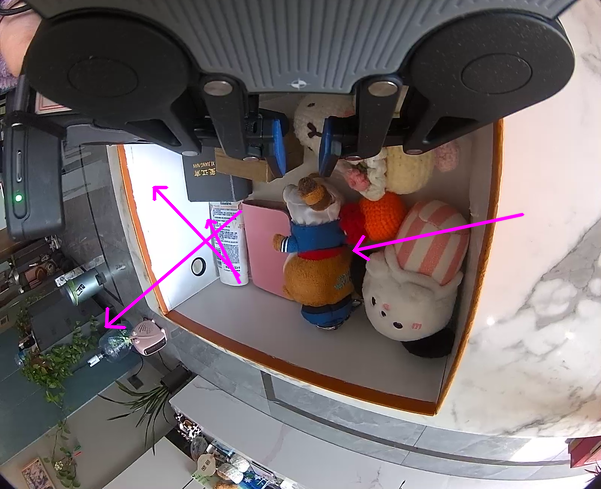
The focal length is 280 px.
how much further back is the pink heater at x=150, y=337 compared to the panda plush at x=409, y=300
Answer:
1414mm
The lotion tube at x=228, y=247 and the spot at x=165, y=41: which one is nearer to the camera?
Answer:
The spot at x=165, y=41
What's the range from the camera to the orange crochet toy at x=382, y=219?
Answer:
196mm
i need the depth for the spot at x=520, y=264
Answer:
184mm
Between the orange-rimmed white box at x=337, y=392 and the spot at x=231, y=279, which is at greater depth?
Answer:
The spot at x=231, y=279
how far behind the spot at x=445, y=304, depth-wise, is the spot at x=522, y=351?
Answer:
29mm
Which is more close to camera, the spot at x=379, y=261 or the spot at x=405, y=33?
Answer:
The spot at x=405, y=33
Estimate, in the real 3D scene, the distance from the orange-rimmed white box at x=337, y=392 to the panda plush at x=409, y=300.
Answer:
84mm
